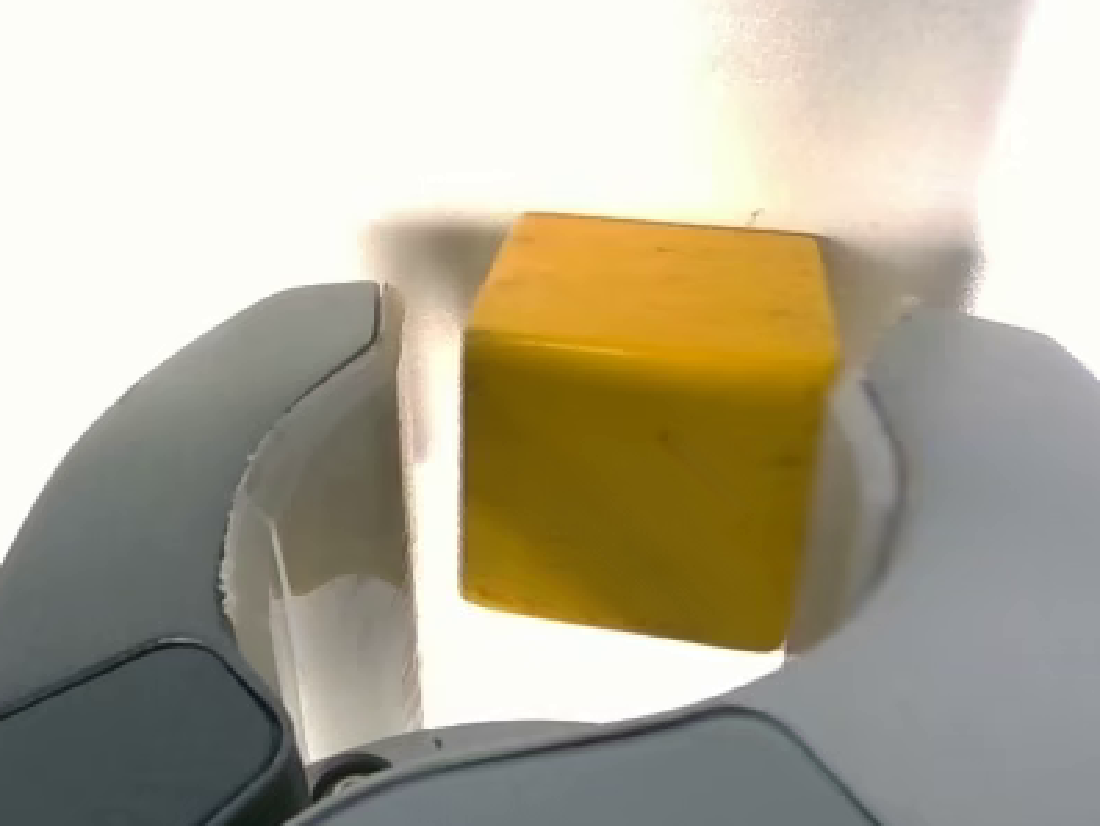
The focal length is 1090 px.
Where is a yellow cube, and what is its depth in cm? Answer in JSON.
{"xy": [652, 361], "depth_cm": 11.0}
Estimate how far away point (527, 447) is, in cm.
11.8
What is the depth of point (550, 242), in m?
0.136
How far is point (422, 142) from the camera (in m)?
0.147
